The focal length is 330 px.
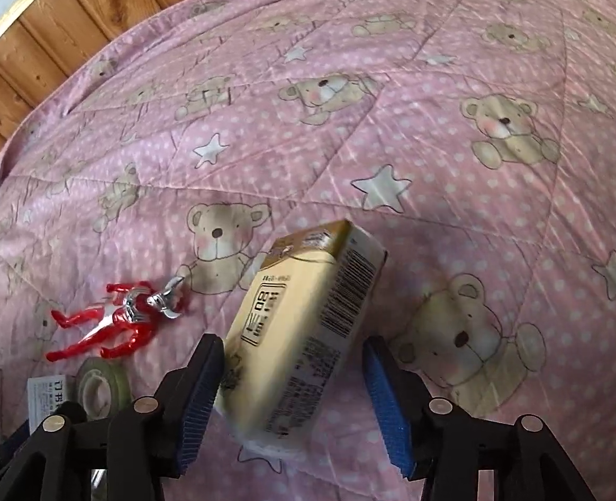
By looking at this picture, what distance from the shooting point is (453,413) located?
0.231 ft

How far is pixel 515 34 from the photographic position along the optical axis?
19.2cm

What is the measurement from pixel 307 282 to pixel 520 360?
90mm

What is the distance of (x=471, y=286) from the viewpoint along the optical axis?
123mm

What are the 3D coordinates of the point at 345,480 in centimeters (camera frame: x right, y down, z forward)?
(1.6, 8.7, 10.2)

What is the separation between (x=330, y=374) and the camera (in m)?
0.10

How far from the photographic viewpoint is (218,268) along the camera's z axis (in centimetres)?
16.4

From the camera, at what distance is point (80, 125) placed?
0.34 meters

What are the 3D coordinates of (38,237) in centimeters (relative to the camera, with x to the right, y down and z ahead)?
(-27.8, -1.6, 25.3)

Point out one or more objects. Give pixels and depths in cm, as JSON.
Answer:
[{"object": "cream tissue pack", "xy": [310, 320], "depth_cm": 9.6}]

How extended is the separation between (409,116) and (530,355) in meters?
0.14

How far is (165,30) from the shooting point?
354 millimetres

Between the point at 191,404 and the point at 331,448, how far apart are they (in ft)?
0.21

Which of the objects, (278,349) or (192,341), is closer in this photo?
(278,349)

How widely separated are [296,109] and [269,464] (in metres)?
0.21

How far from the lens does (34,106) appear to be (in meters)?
0.36

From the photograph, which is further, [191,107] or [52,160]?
[52,160]

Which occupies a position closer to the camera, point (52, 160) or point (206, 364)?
point (206, 364)
